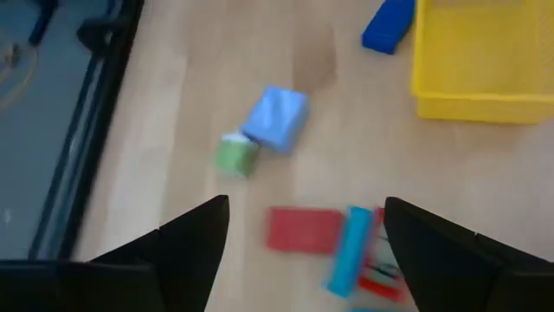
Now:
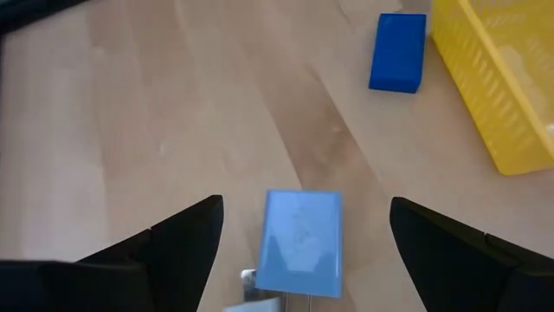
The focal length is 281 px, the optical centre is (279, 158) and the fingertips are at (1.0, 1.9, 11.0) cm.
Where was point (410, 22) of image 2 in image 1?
[406, 2]
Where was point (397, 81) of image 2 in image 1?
[380, 43]
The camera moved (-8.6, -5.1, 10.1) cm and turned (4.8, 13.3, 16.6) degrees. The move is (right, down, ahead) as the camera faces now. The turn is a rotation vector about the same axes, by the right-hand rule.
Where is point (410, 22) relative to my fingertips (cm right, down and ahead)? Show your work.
Same point in image 1: (406, 2)
Lens distortion: small
With the camera's turn undone = (406, 2) rotated by (-4.8, -13.3, -16.6) degrees = (290, 21)
Parallax in x = 290 − 410 = -120 px
Pixels from centre = 290 − 279 = 11 px
Depth = (focal length × move right − pixels from centre × move ahead) ÷ parallax = (281 × (-8.6) − 11 × 10.1) ÷ (-120) = (-2416.6 − 111.1) ÷ (-120) = -2527.7 ÷ (-120) = 21.1 cm
Right of the camera ≈ 10.0 cm
Down from the camera ≈ -10.4 cm
From the fingertips = (right, down, depth) − fingertips = (10.0, -10.4, 21.1) − (1.0, 1.9, 11.0) = (9.0, -12.3, 10.1) cm
Would closing now pinch that exact spot? no
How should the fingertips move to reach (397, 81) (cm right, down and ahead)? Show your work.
Same point in image 1: (380, 43)
Lens distortion: small
With the camera's turn undone = (380, 43) rotated by (-4.8, -13.3, -16.6) degrees = (279, 60)
Parallax in x = 279 − 397 = -118 px
Pixels from centre = 279 − 279 = 0 px
Depth = (focal length × move right − pixels from centre × move ahead) ÷ parallax = (281 × (-8.6) − 0 × 10.1) ÷ (-118) = (-2416.6 − 0) ÷ (-118) = -2416.6 ÷ (-118) = 20.5 cm
Right of the camera = (x − centre x) × depth ÷ focal length = (397 − 279) × 20.5 ÷ 281 = 8.6 cm
Down from the camera = (y − centre y) × depth ÷ focal length = (81 − 158) × 20.5 ÷ 281 = -5.6 cm
From the fingertips = (right, down, depth) − fingertips = (8.6, -5.6, 20.5) − (1.0, 1.9, 11.0) = (7.6, -7.5, 9.5) cm
Would closing now pinch that exact spot? no
